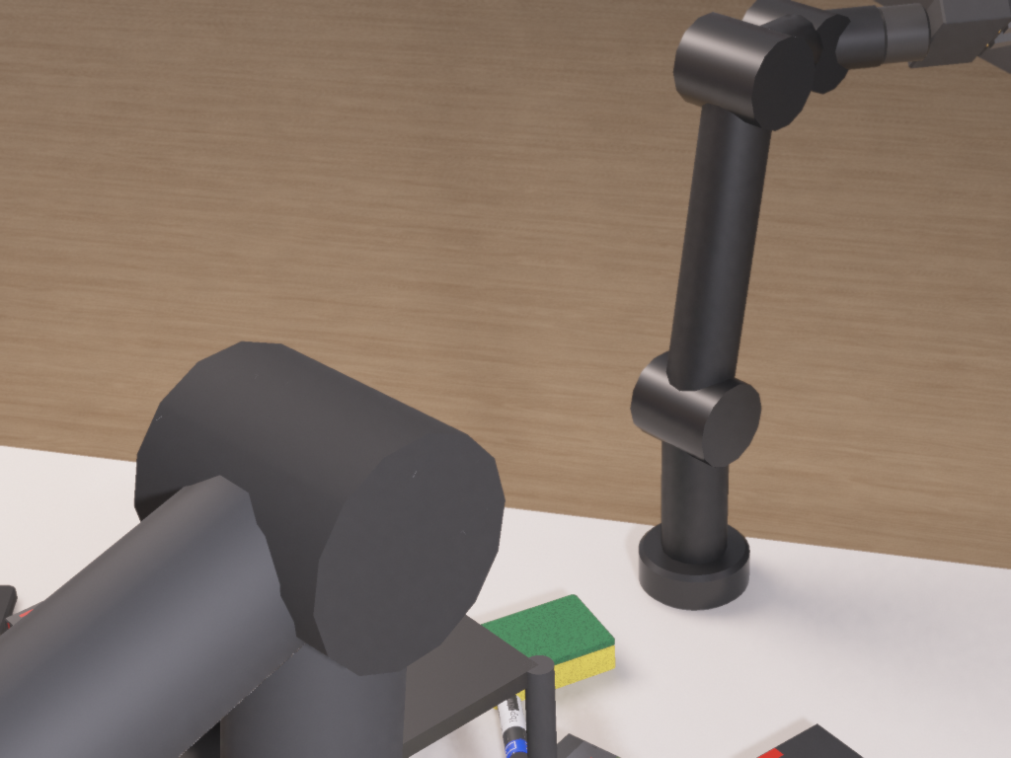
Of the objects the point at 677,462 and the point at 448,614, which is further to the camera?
the point at 677,462

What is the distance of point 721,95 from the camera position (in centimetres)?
139.9

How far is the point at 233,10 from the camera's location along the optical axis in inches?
208.67

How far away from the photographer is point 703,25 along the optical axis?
4.643 ft

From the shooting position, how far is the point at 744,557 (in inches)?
62.15

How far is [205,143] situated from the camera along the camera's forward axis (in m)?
4.526

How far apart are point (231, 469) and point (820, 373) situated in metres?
2.880

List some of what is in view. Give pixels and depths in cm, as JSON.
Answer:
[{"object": "battery", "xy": [513, 727], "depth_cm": 143.3}]

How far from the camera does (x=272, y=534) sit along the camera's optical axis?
0.703 m

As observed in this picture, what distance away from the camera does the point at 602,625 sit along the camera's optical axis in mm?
1515

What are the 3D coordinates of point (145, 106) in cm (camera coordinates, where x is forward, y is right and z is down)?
(473.6, -86.8, -65.8)

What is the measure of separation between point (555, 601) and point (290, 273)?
2.474 meters

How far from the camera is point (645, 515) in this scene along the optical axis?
315.7 centimetres

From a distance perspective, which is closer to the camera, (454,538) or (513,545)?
(454,538)

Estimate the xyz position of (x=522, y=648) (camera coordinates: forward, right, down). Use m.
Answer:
(1.494, 0.013, 0.205)

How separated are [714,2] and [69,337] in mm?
2214

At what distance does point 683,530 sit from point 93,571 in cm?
90.3
